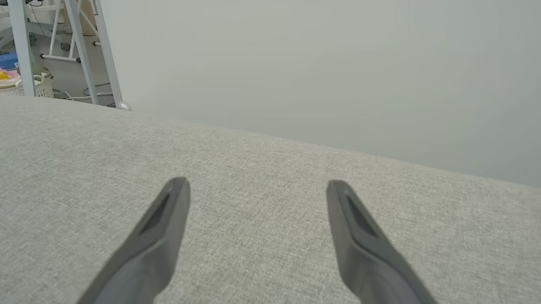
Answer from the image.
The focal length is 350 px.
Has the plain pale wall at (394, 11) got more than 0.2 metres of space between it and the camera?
yes
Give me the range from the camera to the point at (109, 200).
0.203 metres
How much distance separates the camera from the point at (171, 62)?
0.618 metres
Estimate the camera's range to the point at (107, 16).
0.640 metres
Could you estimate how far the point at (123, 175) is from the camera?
0.230 metres
